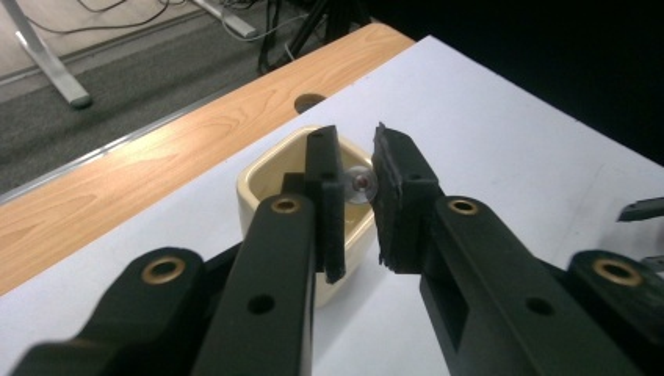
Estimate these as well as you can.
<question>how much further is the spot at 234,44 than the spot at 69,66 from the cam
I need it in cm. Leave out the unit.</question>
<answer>24.6</answer>
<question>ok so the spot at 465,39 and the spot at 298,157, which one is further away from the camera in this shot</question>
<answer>spot at 465,39</answer>
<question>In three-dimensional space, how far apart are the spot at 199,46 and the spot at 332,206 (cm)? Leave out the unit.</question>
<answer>165.4</answer>
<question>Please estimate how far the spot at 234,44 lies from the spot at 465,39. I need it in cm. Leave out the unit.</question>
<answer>99.6</answer>
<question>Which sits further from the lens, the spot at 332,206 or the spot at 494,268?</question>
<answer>spot at 332,206</answer>
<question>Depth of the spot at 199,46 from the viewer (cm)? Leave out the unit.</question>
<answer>150.0</answer>
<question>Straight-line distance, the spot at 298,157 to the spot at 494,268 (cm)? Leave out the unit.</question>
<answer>19.4</answer>
